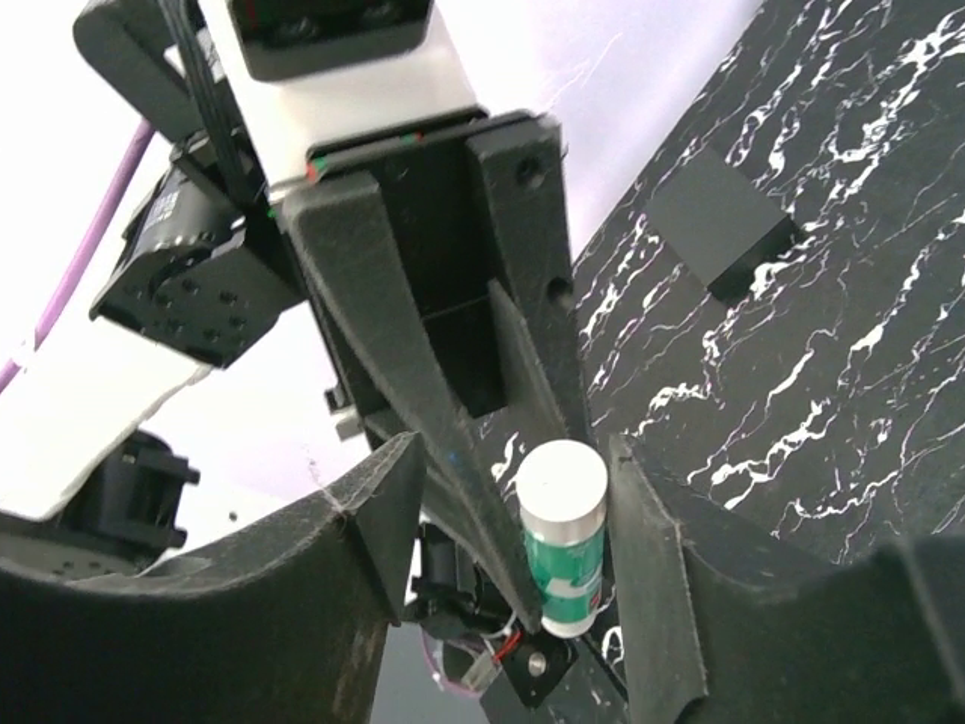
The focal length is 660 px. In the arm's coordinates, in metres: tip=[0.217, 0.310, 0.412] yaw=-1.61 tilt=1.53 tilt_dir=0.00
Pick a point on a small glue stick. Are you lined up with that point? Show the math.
Small glue stick: pixel (564, 466)
Where the gripper would land if it went straight down: (962, 691)
Offset right in the picture ≈ 0.011 m (measured parallel to the ground, though from here the point appears left of the landing spot)
Offset up in the picture ≈ -0.007 m (measured parallel to the ground, though from here the point appears above the landing spot)
Picture right, in the arm's axes = (cos(yaw), sin(yaw)) = (cos(-1.61), sin(-1.61)) = (-0.039, -0.999)
Picture up, in the arm's axes = (-sin(yaw), cos(yaw)) = (0.999, -0.039)
Move = offset right × picture right + offset up × picture up = 0.011 × (-0.039, -0.999) + (-0.007) × (0.999, -0.039) = (-0.007, -0.011) m
Target = tip + move = (0.217, 0.310) + (-0.007, -0.011) = (0.210, 0.299) m
Distance to move = √((-0.007)² + (-0.011)²) = 0.013 m
Lined up (within 0.02 m)? 0.013 < 0.02, so yes
